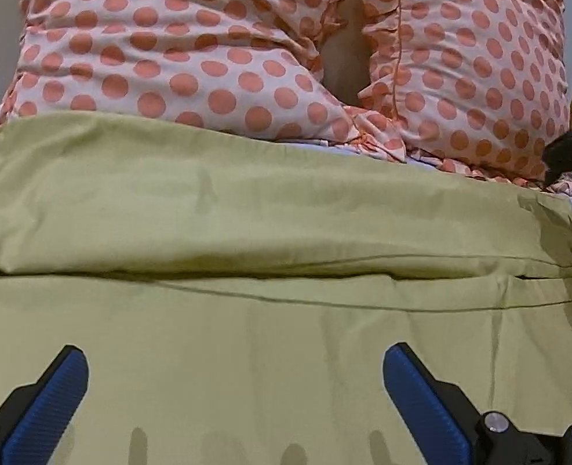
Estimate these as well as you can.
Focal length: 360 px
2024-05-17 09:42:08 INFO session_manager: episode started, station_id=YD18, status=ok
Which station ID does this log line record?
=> YD18
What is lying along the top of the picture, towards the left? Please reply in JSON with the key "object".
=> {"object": "pillow"}
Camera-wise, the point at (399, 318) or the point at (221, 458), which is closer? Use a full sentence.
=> The nearer to the camera, of the point at (399, 318) and the point at (221, 458), is the point at (221, 458).
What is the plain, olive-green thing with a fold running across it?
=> It's a piece of cloth, probably a bed sheet or a blanket.
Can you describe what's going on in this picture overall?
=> A plain olive-green cloth is spread out with its upper part folded over, in front of some patterned pillows, so this looks like a bed. Dark gripper fingers with blue on them reach in from the lower corners.
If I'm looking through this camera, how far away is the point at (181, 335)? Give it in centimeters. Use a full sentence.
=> The distance from the camera to the point at (181, 335) is 17.5 centimetres.
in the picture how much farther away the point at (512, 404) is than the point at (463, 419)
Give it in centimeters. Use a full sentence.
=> Subtracting the depth of the point at (463, 419) from that of the point at (512, 404) gives 9.9 centimetres.
